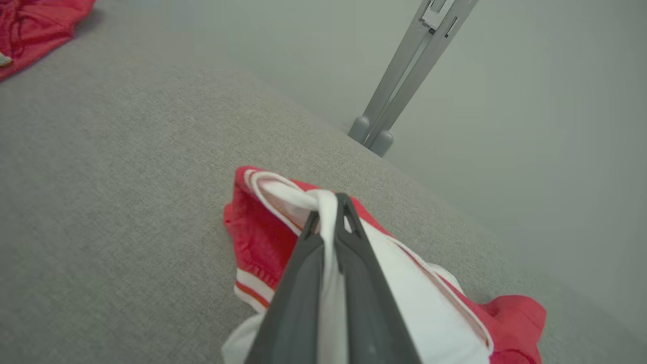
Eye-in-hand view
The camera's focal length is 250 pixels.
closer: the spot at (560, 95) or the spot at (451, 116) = the spot at (560, 95)
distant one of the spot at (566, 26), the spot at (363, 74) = the spot at (363, 74)
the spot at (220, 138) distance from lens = 26 centimeters
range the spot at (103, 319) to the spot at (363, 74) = 57 centimeters
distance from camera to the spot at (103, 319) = 15 centimeters
